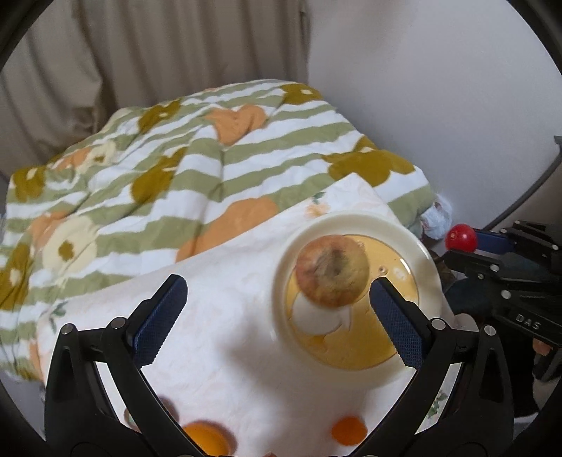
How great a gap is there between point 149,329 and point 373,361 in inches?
8.47

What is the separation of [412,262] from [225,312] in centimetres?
23.0

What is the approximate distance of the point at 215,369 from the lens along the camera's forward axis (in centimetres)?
17.9

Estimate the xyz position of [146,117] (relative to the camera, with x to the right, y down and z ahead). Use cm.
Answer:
(-60.6, -44.5, 77.6)

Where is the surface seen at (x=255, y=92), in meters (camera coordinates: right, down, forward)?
(-0.109, -0.554, 0.862)

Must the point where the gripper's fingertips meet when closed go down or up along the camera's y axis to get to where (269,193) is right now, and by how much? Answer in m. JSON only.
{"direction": "up", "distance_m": 0.087}

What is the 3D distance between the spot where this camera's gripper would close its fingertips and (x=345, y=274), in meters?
0.077

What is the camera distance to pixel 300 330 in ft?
0.657

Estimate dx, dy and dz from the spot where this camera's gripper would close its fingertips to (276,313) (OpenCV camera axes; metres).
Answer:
(-0.003, 0.060, 0.063)

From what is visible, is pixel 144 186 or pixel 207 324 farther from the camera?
pixel 144 186

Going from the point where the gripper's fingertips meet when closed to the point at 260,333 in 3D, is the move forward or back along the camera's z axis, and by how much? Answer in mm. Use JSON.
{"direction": "forward", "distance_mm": 73}

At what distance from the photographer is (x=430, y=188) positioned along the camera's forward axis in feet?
1.470

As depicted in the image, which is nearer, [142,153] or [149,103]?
[142,153]

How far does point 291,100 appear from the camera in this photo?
2.667 ft

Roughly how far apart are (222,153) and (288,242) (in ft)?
1.663

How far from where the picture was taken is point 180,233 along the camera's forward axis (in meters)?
0.424

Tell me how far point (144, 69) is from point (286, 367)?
1320 millimetres

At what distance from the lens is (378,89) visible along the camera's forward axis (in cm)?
68.1

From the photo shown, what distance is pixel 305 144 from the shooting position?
65.2 cm

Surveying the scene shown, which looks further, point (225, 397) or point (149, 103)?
point (149, 103)

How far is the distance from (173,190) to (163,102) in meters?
0.804

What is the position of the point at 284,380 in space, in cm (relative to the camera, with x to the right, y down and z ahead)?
(0.5, 16.9, 17.4)

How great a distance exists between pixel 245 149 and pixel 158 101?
80.3cm

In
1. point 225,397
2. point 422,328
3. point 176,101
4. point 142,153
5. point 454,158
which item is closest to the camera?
point 422,328

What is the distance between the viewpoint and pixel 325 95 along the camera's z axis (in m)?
1.013

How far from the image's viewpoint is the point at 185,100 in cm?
84.1

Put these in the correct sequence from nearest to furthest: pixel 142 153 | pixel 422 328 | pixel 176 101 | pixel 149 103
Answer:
1. pixel 422 328
2. pixel 142 153
3. pixel 176 101
4. pixel 149 103
